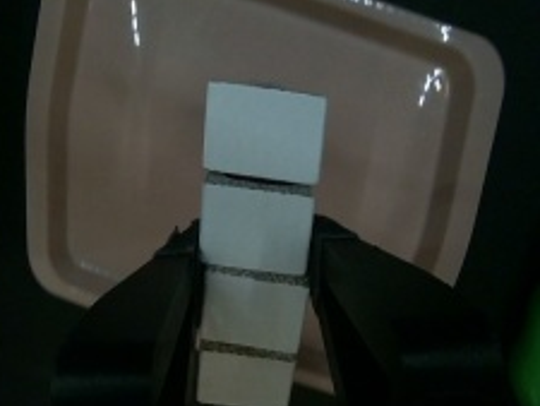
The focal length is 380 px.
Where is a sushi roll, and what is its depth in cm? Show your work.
Position in the image: (260, 171)
Edges: (201, 243), (306, 251)
Span in pixels = √((306 − 201)² + (251 − 243)²) = 105 px
Physical span ≈ 3.3 cm
Depth = focal length × physical span ÷ span in pixels = 380 × 3.3 ÷ 105 = 11.9 cm
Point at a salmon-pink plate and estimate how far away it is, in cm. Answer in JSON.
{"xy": [142, 30], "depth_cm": 19.2}
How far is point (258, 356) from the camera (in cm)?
12.1
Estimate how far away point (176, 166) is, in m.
0.20
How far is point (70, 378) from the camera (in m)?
0.07
